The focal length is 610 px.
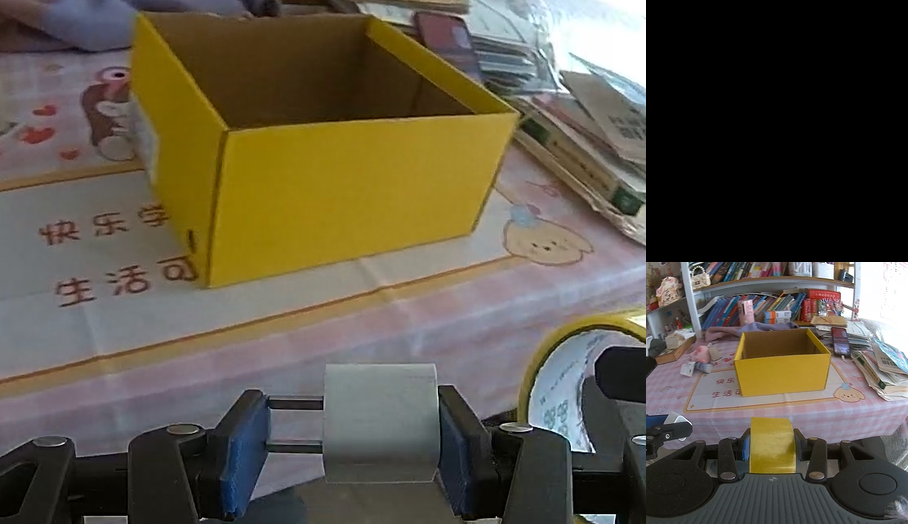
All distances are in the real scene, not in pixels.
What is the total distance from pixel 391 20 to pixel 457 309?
0.45 metres

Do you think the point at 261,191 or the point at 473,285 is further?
the point at 473,285

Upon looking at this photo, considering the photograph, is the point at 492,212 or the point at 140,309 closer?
the point at 140,309

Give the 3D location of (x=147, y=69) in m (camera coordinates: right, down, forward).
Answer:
(-0.139, -0.151, 0.449)

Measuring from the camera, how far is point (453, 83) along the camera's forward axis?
49.3cm

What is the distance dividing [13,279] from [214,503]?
330mm

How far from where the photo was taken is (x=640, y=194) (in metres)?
0.57

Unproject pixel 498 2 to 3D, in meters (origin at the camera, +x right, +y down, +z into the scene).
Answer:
(0.277, -0.417, 0.890)

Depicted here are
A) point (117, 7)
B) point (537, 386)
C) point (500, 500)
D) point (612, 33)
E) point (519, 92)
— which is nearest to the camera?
point (500, 500)

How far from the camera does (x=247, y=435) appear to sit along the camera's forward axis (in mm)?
113

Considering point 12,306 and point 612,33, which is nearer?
point 12,306

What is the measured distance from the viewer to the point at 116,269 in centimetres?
39.8

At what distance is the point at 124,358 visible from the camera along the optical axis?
342 millimetres

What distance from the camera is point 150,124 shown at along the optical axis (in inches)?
18.04

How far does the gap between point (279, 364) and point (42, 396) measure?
0.14 m

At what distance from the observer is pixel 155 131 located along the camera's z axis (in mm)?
445

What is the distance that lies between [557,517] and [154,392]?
11.48 inches

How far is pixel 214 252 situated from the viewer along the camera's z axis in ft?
1.25

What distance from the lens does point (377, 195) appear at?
0.42 meters

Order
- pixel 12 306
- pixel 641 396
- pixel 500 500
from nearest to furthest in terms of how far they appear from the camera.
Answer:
pixel 500 500
pixel 641 396
pixel 12 306

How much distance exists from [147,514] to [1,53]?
72.2 centimetres

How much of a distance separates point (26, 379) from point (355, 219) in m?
0.24

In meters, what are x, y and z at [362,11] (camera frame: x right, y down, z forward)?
(0.048, -0.317, 0.724)
